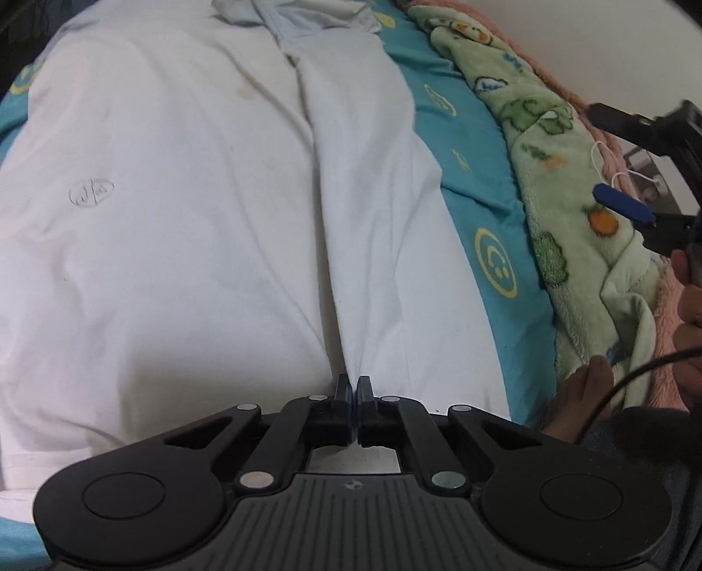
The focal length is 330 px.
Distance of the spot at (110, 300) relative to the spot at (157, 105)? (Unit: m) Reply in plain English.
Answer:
The estimated distance from the spot at (110, 300) to the spot at (157, 105) is 0.145 meters.
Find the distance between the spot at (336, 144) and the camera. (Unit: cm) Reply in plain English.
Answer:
The spot at (336, 144) has a depth from the camera of 21.4 centimeters.
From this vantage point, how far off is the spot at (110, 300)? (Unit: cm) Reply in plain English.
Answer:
Along the camera's viewing axis, the spot at (110, 300) is 12.0 centimeters out.
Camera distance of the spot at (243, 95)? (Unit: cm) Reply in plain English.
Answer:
From the lens, the spot at (243, 95) is about 20.8 centimeters away.
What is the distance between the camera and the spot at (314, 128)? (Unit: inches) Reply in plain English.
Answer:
The range from the camera to the spot at (314, 128) is 8.6 inches.
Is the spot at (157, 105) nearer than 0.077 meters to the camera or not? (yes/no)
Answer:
No
